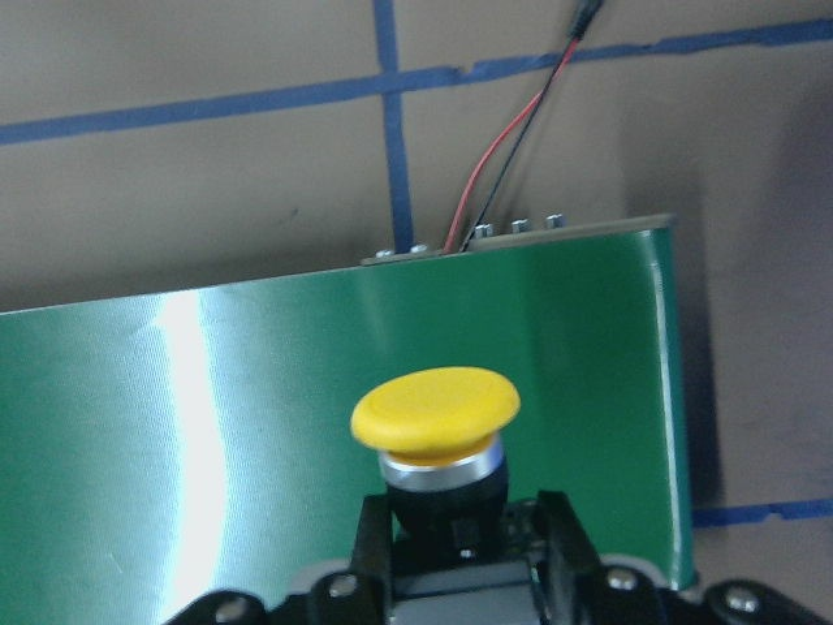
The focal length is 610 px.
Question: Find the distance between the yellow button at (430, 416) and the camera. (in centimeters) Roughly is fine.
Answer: 15cm.

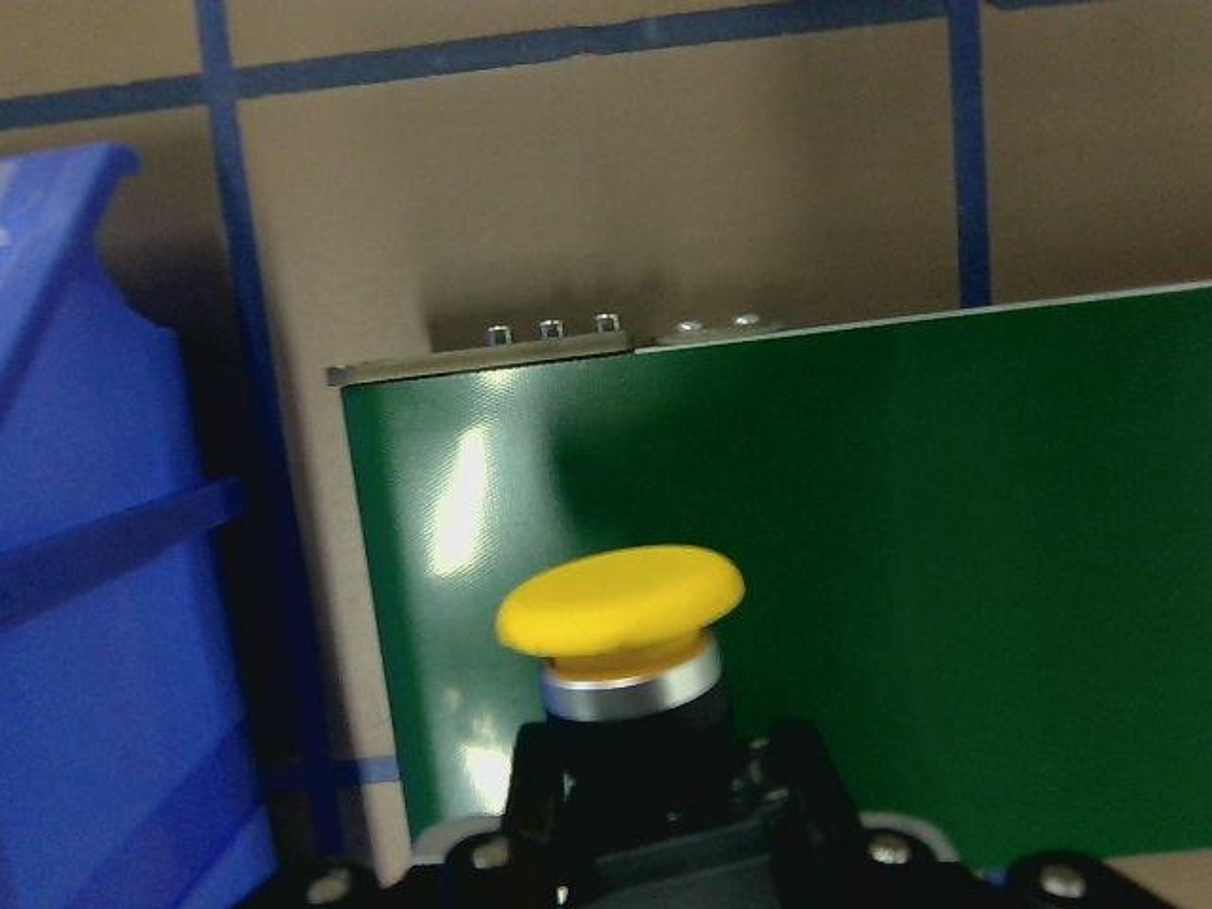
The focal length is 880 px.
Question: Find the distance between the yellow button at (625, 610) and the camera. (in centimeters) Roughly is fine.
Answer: 14cm.

